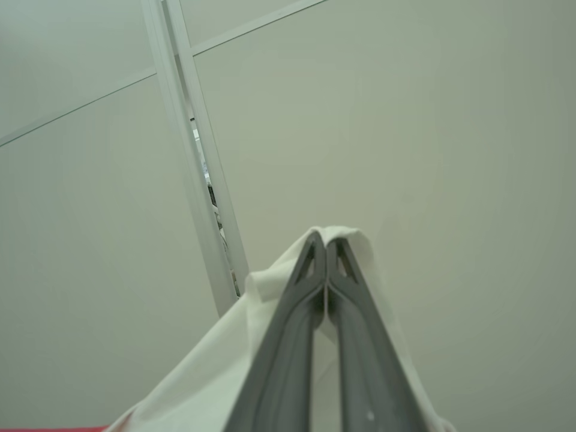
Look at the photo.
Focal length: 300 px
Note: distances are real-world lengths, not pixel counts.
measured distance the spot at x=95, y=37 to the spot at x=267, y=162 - 0.48 m
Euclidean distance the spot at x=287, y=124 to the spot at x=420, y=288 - 0.37 m
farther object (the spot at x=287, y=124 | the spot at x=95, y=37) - The spot at x=95, y=37
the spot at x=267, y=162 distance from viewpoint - 0.55 m
